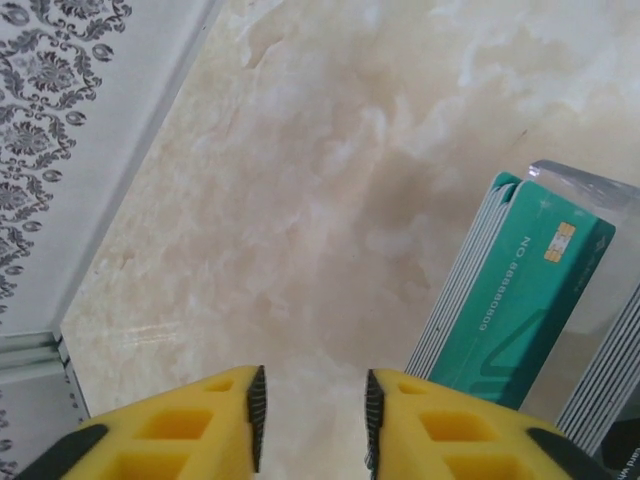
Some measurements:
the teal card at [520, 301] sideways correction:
Right by 5.5 centimetres.
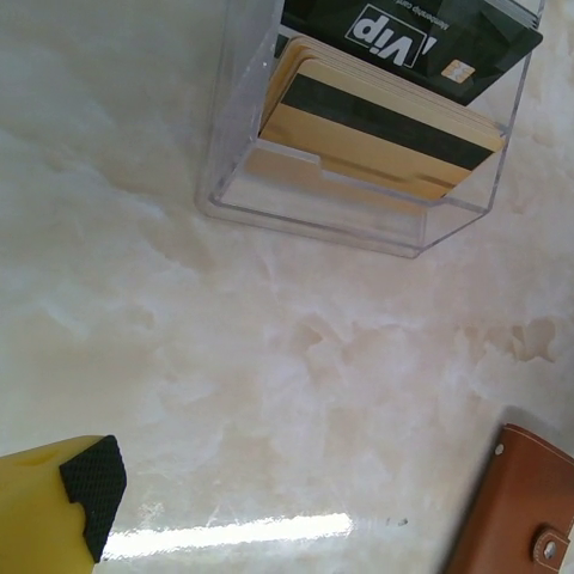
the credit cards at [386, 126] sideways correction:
Right by 1.2 centimetres.
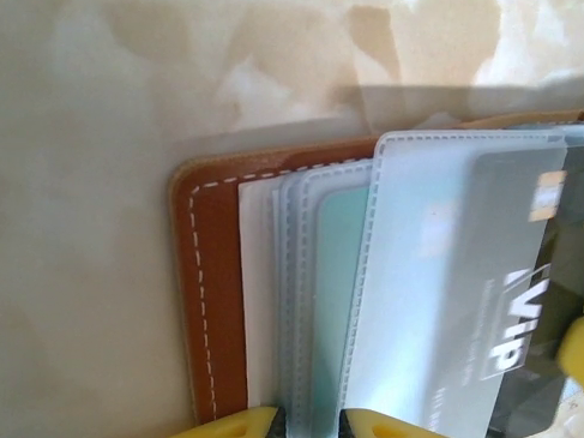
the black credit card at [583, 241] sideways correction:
Right by 7.0 centimetres.
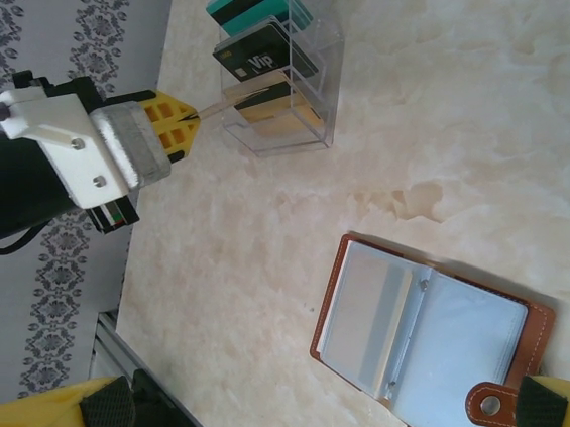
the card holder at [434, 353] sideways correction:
Right by 6.7 centimetres.
